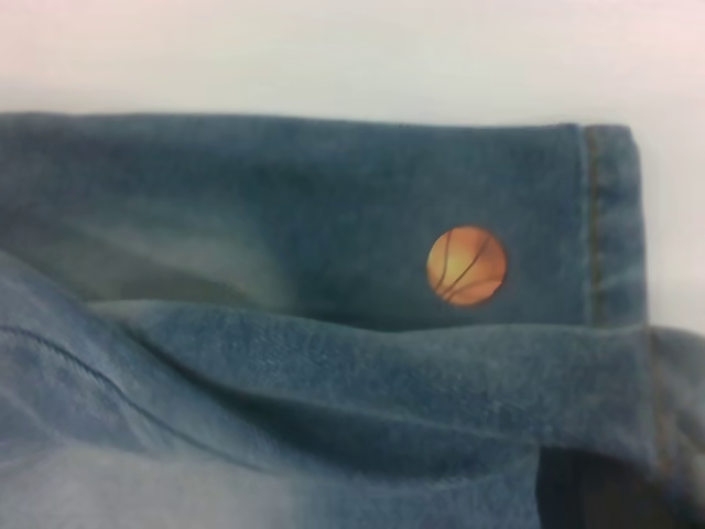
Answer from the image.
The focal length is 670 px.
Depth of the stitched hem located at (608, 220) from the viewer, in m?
0.245 m.
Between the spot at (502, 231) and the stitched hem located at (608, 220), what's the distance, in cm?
3.7 cm.
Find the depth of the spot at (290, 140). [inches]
11.2 in.
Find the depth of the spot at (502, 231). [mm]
254 mm.
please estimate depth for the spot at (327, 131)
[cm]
28.2 cm.
